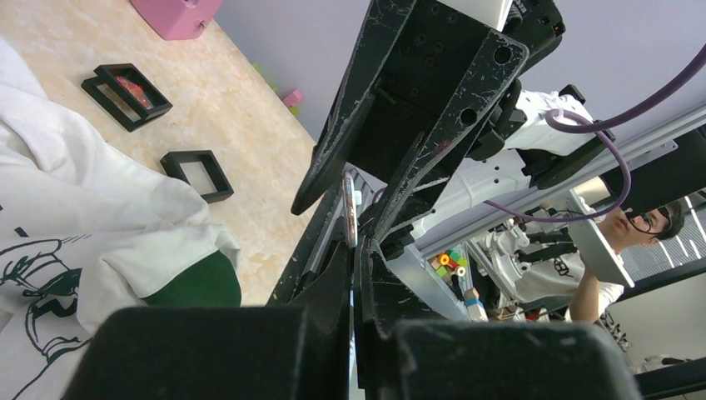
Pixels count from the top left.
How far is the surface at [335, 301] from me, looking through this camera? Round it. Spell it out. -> eight centimetres
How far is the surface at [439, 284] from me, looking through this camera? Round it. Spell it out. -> ninety-five centimetres
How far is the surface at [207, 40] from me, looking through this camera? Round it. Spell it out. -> sixty-six centimetres
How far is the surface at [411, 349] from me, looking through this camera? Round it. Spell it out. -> three centimetres
